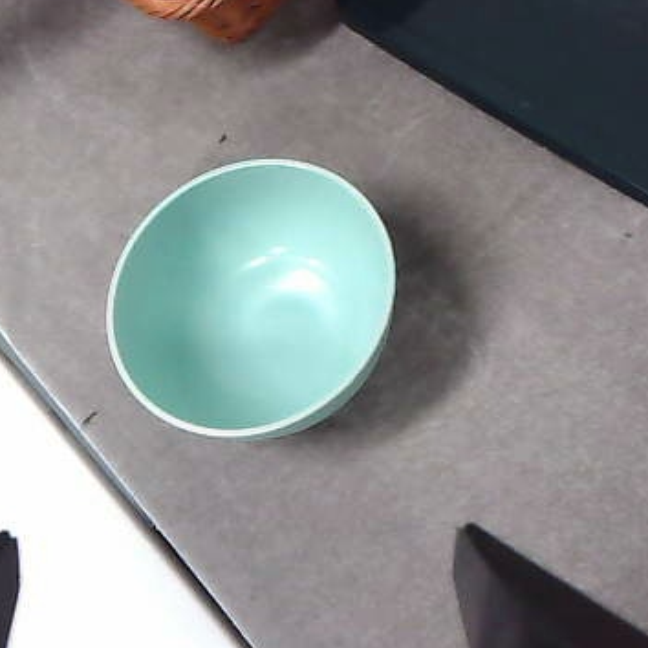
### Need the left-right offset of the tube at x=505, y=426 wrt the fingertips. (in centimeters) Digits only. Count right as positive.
No tube visible

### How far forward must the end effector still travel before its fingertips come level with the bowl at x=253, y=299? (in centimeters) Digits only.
25.9

